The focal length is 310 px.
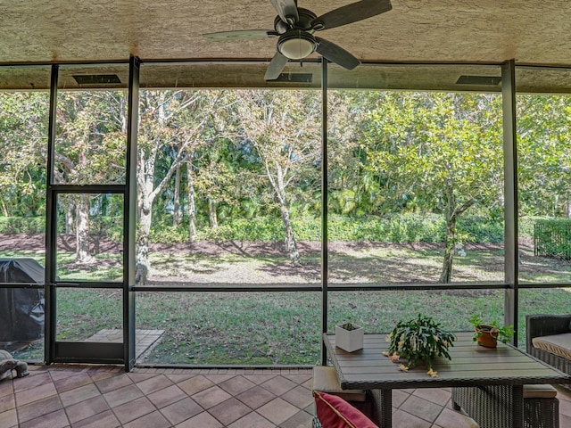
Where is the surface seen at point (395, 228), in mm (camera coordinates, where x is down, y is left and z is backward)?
(185, -1385, -3838)

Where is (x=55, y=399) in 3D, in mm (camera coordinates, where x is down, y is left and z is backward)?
(1594, 1978, -2629)

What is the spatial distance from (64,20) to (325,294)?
3496mm

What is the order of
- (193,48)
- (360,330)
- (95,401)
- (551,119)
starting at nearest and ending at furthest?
(360,330), (95,401), (193,48), (551,119)

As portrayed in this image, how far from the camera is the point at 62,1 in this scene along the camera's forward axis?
2408mm

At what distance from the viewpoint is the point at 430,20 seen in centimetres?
269

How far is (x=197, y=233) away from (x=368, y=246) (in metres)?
2.18

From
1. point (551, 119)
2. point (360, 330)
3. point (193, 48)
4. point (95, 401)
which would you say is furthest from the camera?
point (551, 119)

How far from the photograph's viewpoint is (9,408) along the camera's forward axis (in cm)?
248

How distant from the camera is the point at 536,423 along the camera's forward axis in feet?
6.35

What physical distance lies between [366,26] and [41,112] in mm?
3774

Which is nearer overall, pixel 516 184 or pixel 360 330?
pixel 360 330

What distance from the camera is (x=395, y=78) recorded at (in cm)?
367

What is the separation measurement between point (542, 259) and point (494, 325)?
1.82 m

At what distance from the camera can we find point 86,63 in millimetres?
3443

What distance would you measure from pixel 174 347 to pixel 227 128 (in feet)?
9.15

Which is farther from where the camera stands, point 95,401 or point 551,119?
point 551,119

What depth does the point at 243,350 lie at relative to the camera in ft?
11.4

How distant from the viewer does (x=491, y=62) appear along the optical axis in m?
3.43

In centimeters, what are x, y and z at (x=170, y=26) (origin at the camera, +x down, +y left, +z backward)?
(-170, 104, -277)

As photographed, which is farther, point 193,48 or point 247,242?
point 247,242

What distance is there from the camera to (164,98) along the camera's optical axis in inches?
160

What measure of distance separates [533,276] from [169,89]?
4842 millimetres
